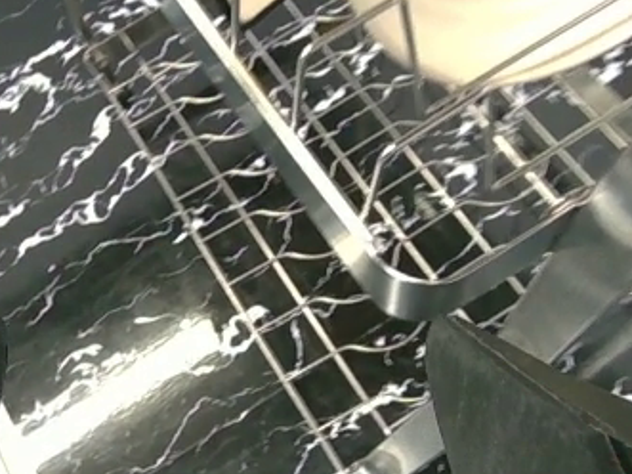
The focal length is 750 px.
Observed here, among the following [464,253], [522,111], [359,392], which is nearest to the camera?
[359,392]

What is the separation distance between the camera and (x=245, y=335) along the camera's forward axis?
0.54 metres

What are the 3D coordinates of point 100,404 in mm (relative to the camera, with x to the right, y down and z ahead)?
(-157, 122, 530)

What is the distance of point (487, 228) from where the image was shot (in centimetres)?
56.4

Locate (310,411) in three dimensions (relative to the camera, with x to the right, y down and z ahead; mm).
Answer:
(-5, 121, 520)

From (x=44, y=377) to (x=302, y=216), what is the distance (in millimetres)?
229

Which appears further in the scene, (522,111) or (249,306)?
(522,111)

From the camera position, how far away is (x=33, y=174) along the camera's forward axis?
1.986 ft

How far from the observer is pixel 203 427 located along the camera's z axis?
520 millimetres

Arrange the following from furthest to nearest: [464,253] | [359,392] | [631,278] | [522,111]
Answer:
[522,111] > [464,253] > [359,392] > [631,278]

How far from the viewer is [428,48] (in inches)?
8.35

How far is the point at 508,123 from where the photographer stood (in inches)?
23.39

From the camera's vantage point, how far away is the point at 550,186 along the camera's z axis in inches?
22.50

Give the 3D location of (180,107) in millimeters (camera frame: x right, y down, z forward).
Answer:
(-114, -108, 619)

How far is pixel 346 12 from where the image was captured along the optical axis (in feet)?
2.11

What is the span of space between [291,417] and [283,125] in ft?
1.21

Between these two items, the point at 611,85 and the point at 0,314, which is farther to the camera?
the point at 611,85

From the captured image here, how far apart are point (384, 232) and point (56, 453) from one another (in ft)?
0.94

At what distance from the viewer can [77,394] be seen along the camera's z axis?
20.98 inches

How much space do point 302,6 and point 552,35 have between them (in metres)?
0.46

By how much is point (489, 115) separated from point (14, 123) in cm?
39.2

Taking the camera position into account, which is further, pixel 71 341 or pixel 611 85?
pixel 611 85

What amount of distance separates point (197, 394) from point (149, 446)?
4.9cm
